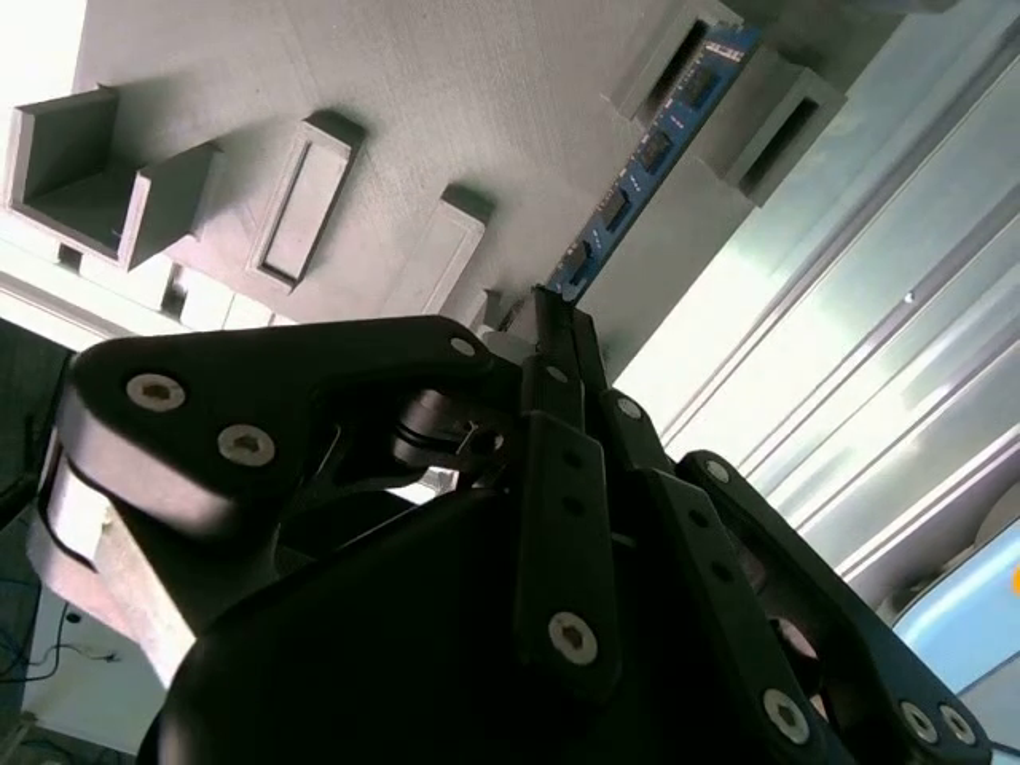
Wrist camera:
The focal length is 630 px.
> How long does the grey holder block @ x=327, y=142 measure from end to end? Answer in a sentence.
I make the grey holder block @ x=327, y=142 about 5.9 centimetres.
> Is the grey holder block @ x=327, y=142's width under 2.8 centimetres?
yes
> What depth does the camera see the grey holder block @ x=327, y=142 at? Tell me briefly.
Maybe 18.9 centimetres.
